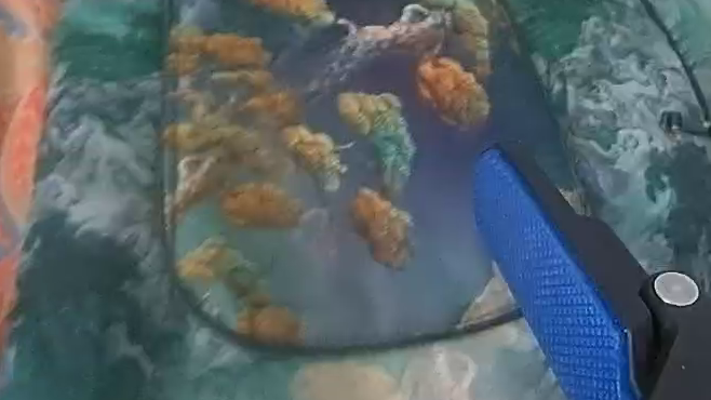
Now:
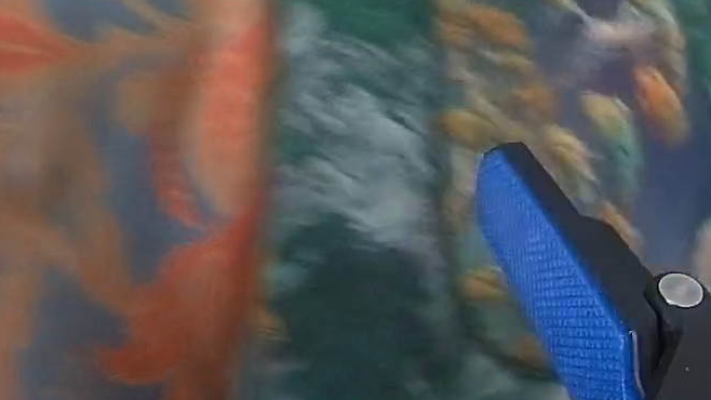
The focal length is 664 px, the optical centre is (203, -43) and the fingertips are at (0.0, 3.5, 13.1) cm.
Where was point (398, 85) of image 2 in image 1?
[128, 111]
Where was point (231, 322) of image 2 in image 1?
[8, 306]
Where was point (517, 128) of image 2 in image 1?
[246, 133]
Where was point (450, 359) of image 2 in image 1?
[167, 331]
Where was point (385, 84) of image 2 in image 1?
[112, 111]
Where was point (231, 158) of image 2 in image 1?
[25, 188]
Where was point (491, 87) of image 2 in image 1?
[217, 100]
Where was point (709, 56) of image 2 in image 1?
[547, 33]
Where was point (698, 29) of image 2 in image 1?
[540, 9]
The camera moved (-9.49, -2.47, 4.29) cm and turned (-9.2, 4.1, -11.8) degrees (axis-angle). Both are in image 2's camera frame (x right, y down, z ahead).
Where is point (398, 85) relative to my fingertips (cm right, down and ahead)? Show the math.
Same point in image 1: (128, 111)
Lens distortion: small
Corrected for the turn = (128, 111) rotated by (9.2, -4.1, 11.8) degrees = (63, -19)
Parallax in x = 63 - 398 = -335 px
Pixels from centre = 63 - 203 = -140 px
Depth = (focal length * move right - pixels from centre * move ahead) / parallax = (664 * (-9.49) - (-140) * 4.29) / (-335) = (-6301.36 - (-600.6)) / (-335) = -5700.76 / (-335) = 17.0 cm
Right of the camera ≈ 5.2 cm
Down from the camera ≈ 3.4 cm
Offset = (right, down, depth) - fingertips = (5.2, 3.4, 17.0) - (0.0, 3.5, 13.1) = (5.2, -0.1, 3.9) cm
Between the fingers? no
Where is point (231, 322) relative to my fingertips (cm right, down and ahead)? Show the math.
Same point in image 1: (8, 306)
Lens distortion: too large to triangulate
Depth ≈ 15.1 cm
Right of the camera ≈ 0.7 cm
Down from the camera ≈ 9.3 cm
Offset = (right, down, depth) - fingertips = (0.7, 9.3, 15.1) - (0.0, 3.5, 13.1) = (0.7, 5.8, 2.0) cm
Between the fingers? no
